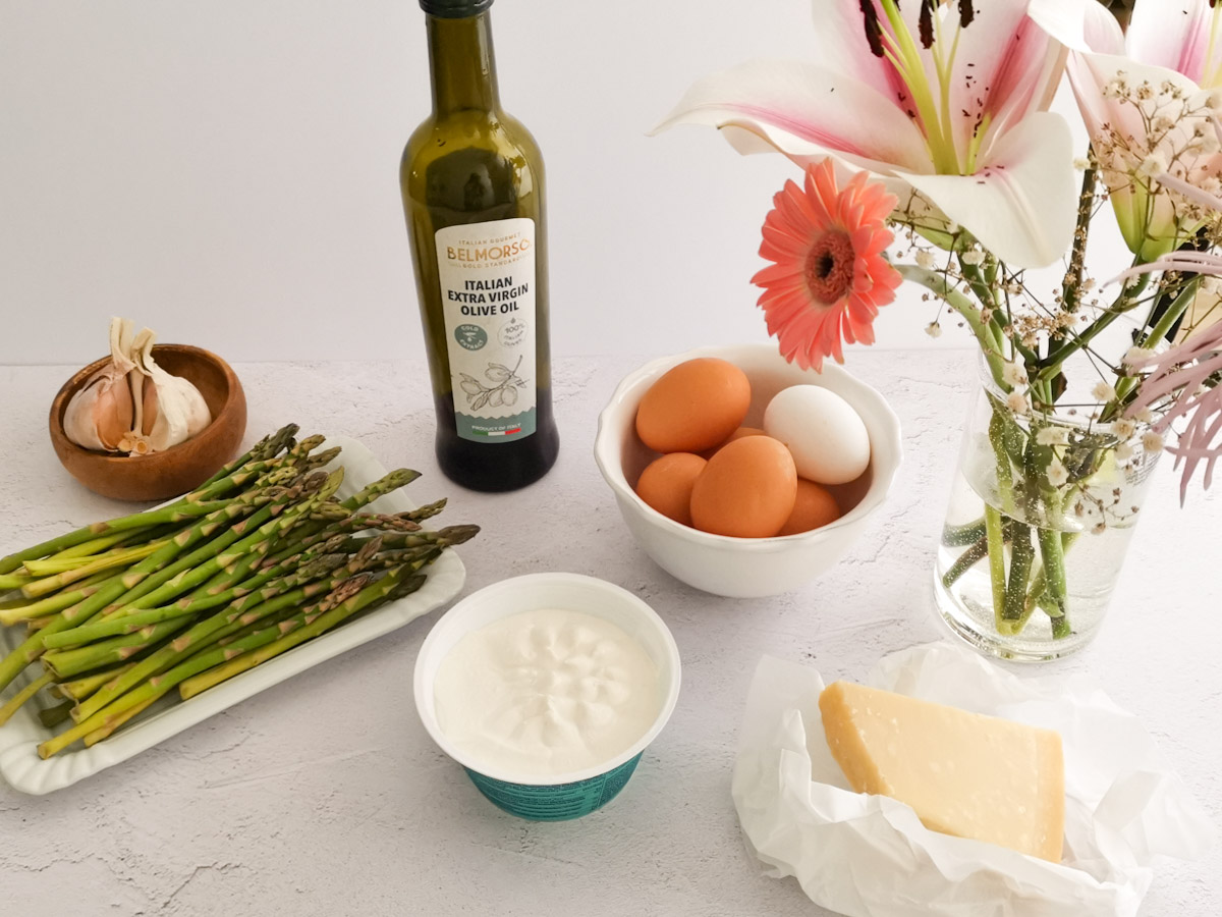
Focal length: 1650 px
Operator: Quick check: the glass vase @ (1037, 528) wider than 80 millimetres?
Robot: yep
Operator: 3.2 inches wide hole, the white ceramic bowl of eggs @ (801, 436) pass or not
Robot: nope
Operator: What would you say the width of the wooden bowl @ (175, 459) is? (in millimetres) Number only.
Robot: 103
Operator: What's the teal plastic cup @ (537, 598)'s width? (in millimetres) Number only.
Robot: 117
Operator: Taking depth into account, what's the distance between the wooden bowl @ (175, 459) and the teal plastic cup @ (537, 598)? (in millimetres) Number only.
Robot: 237
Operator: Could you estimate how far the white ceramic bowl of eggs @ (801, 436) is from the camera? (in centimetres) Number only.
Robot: 80
